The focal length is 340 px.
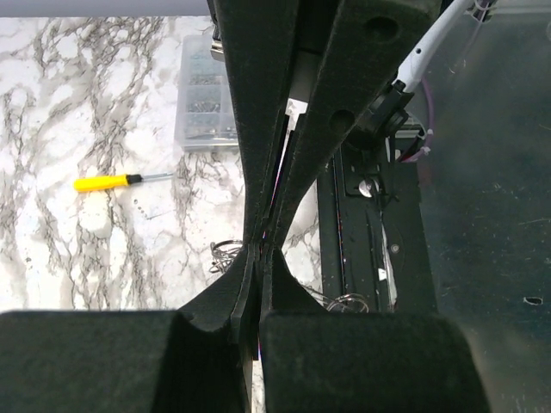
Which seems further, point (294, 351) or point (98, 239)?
point (98, 239)

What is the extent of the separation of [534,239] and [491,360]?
18.9 cm

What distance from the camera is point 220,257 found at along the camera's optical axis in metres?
0.474

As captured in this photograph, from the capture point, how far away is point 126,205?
0.502 m

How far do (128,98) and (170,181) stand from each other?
0.175 metres

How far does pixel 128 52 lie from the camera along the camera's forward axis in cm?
59.6

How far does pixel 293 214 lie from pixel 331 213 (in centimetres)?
37.3

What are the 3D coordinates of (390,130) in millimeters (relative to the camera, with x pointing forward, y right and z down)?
(421, 140, -100)

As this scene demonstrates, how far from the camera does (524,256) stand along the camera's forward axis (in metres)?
0.480

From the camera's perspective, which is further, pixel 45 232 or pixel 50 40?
pixel 50 40

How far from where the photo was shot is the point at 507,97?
0.568 m

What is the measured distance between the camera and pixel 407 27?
0.075 m

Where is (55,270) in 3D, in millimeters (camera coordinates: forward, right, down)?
(469, -313, 84)

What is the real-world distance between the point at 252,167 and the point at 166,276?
389mm

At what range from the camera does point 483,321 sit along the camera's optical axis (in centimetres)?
45.1

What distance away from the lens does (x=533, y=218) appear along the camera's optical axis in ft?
1.635

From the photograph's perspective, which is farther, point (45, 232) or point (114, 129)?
point (114, 129)

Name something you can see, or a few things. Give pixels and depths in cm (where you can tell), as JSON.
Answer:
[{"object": "keyring", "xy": [225, 255]}, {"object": "yellow-handled screwdriver", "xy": [112, 181], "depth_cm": 49.7}]
